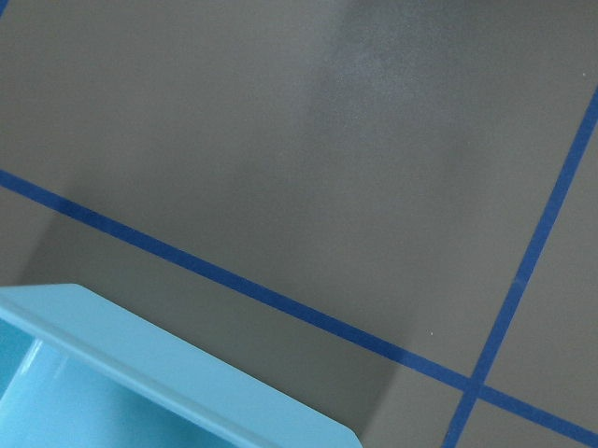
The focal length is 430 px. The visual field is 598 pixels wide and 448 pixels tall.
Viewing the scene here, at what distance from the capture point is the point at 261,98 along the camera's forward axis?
29.0cm

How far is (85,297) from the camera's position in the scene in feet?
0.872

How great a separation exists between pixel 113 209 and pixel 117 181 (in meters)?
0.019

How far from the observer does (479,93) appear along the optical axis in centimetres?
29.2

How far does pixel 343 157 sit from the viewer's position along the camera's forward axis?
290 millimetres

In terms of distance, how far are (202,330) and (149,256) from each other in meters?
0.061

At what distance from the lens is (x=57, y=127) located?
0.941ft

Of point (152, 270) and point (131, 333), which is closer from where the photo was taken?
point (131, 333)

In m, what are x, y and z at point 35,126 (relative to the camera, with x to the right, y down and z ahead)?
(-0.175, -0.064, 0.287)

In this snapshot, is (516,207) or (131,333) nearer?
(131,333)

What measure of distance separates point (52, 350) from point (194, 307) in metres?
0.097

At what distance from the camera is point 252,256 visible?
0.288 m

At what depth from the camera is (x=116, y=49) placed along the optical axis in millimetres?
288

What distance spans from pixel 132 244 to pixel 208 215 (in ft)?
0.178

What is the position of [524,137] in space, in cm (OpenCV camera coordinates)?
(15.3, -5.8, 29.2)

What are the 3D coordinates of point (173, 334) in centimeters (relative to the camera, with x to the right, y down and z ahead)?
(-8.3, 7.4, 28.5)

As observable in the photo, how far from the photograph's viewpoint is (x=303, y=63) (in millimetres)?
290

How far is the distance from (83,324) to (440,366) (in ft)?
0.727

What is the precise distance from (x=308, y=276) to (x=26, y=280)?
0.615ft

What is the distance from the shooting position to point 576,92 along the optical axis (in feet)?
0.962

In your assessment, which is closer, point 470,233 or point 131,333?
point 131,333
